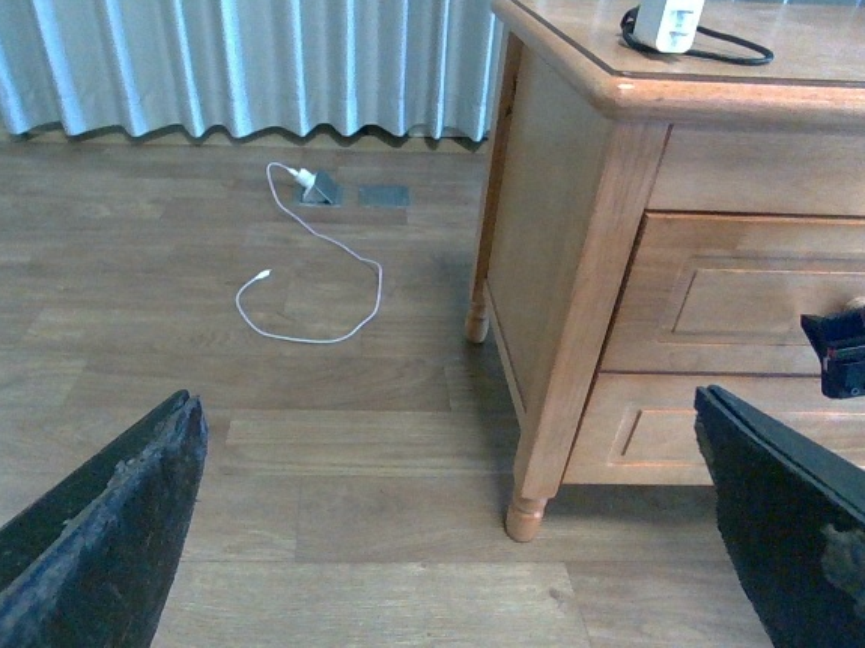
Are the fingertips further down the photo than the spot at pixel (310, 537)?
No

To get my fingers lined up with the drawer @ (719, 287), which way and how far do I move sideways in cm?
Right: 25.4 cm

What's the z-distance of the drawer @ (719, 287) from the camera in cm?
46.8 cm

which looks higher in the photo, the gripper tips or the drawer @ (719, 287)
The drawer @ (719, 287)

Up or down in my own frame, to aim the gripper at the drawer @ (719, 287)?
Down

